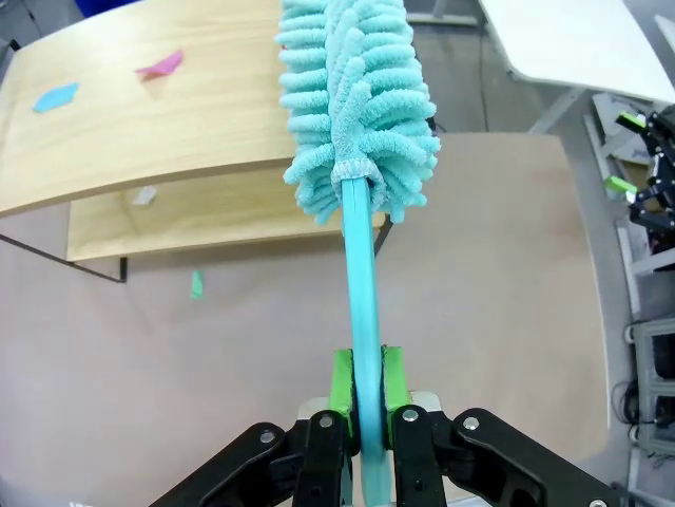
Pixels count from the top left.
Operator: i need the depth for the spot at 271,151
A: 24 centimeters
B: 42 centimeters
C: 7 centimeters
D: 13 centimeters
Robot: A
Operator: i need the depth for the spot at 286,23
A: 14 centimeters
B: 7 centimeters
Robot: A
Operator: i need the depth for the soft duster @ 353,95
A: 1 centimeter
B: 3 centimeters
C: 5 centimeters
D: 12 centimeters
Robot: D
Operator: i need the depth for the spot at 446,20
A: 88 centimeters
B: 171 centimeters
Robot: B
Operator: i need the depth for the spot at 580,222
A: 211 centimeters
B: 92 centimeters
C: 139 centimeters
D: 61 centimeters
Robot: D
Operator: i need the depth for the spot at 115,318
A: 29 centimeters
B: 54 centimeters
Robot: B
